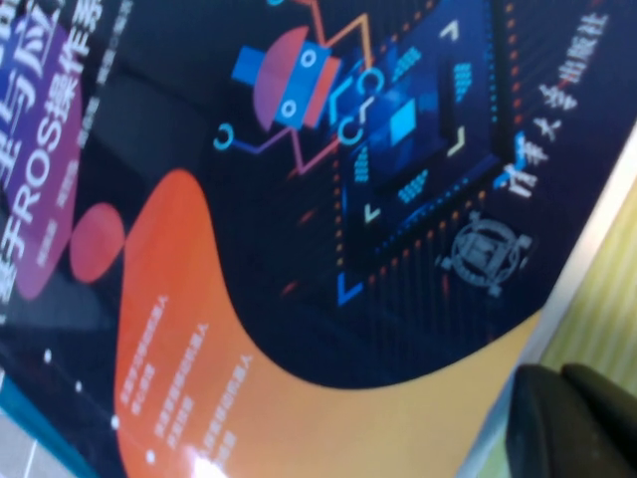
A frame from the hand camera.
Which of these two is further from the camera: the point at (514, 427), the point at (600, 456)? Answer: point at (514, 427)
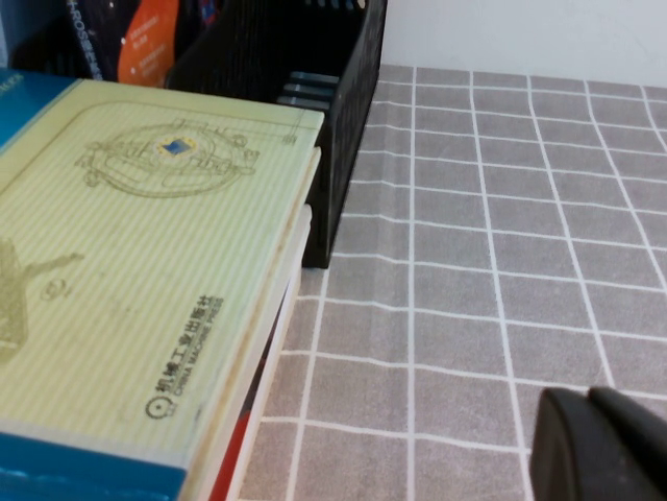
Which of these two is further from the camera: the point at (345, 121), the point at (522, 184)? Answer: point at (522, 184)
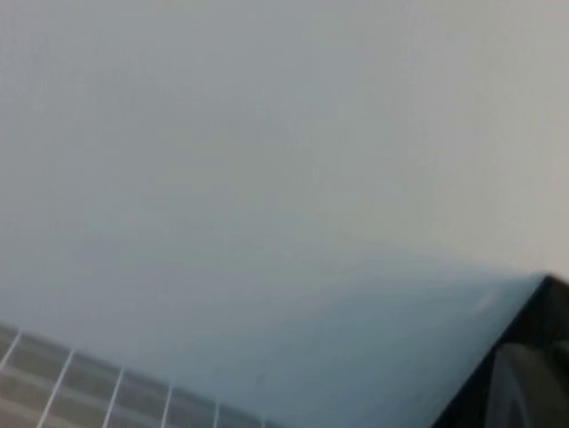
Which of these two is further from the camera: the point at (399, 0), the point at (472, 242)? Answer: point at (472, 242)
